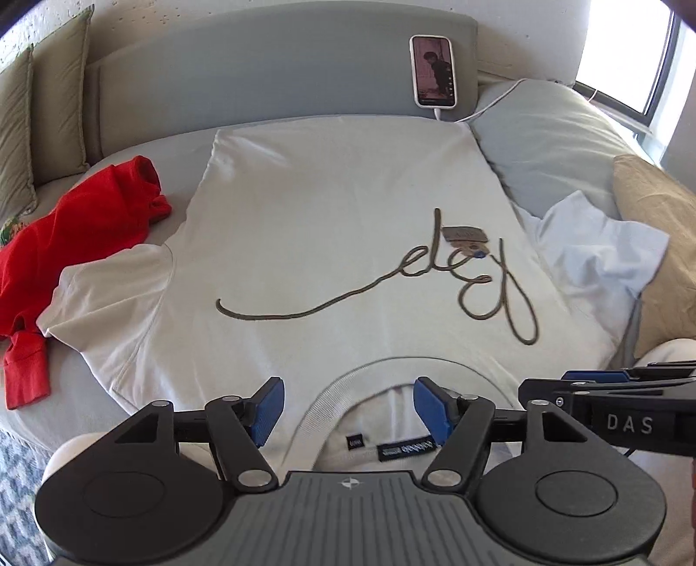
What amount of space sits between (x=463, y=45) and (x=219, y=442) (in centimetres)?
67.1

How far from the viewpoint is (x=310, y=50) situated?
0.45 m

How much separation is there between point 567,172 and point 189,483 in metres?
0.38

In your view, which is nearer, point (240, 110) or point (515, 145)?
point (515, 145)

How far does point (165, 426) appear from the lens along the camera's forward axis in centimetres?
7.4

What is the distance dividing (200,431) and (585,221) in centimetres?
31.7

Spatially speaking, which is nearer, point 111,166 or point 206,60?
point 111,166

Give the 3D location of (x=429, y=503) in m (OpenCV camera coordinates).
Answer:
(0.014, 0.037, 0.051)

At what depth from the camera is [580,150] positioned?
0.26 meters

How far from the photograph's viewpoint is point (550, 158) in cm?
27.7

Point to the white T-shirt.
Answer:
[330,227]

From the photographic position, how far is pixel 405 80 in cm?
40.7

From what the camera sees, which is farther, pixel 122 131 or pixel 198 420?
pixel 122 131

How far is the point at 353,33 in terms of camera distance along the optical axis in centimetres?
42.8

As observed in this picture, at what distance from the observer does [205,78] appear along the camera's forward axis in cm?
46.0

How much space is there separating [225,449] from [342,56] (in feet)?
2.04

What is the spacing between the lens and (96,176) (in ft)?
0.85

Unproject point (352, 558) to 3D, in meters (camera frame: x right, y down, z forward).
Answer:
(0.000, 0.039, 0.039)

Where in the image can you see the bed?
[130,147]
